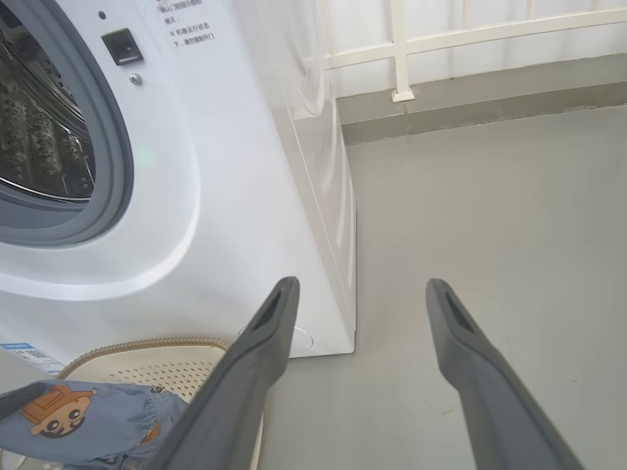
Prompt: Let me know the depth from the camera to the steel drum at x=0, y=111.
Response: 51.2 centimetres or so.

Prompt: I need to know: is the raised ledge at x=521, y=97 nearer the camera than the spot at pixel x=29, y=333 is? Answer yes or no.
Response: No

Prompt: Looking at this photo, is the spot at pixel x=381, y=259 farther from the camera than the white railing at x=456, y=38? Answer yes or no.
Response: No

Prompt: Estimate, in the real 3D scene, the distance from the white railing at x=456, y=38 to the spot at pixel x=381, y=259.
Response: They're about 70.9 centimetres apart.

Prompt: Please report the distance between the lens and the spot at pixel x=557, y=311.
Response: I'd estimate 43.8 centimetres.

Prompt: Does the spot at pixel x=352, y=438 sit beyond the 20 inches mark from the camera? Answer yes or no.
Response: No

